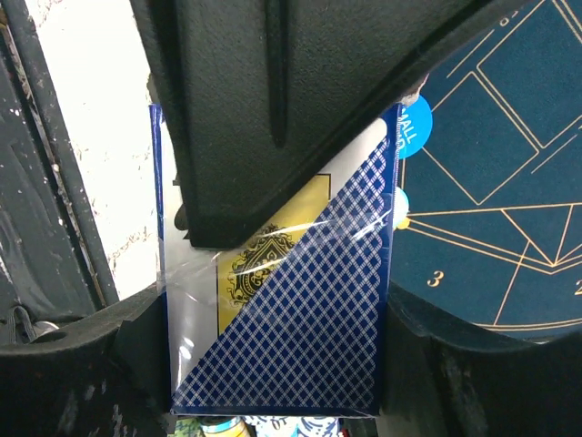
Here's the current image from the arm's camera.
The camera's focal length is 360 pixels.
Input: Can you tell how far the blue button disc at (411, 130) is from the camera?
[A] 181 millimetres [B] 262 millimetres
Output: [B]
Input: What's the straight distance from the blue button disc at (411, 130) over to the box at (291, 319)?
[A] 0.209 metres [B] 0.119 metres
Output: [A]
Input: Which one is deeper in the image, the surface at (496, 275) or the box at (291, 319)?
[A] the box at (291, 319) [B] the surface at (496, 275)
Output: [B]
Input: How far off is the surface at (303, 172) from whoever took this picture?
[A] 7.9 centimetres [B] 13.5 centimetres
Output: [A]
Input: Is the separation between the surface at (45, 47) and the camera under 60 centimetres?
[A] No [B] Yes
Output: [B]
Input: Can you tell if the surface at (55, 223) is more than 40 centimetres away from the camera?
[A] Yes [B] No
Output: [B]
